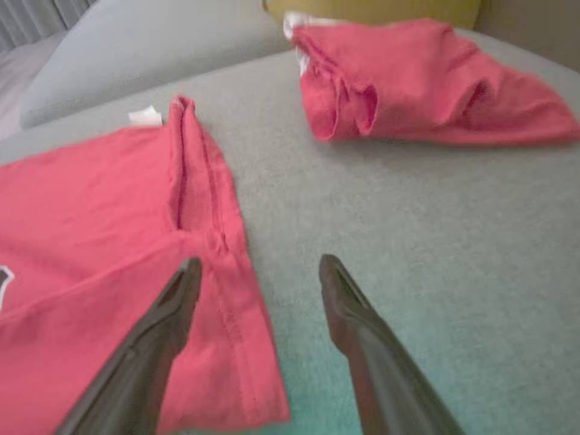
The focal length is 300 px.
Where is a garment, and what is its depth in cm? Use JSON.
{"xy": [402, 82], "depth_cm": 17.4}
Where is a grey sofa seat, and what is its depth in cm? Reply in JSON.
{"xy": [141, 43], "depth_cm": 56.1}
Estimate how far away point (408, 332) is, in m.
0.13
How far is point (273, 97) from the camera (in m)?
0.26
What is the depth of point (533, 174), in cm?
16.4
